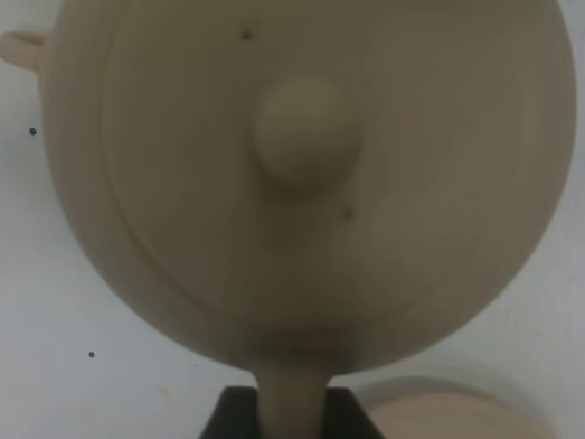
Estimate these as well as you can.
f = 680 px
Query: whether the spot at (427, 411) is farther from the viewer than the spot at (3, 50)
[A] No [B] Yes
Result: B
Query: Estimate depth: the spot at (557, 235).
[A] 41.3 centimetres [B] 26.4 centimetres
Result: B
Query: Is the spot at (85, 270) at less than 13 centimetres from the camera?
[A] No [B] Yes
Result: A
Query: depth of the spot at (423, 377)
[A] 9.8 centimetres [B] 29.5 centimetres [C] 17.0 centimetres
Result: B
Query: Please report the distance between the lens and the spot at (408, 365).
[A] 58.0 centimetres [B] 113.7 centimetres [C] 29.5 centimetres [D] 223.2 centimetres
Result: C
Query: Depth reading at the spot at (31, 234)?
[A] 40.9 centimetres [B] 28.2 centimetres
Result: B
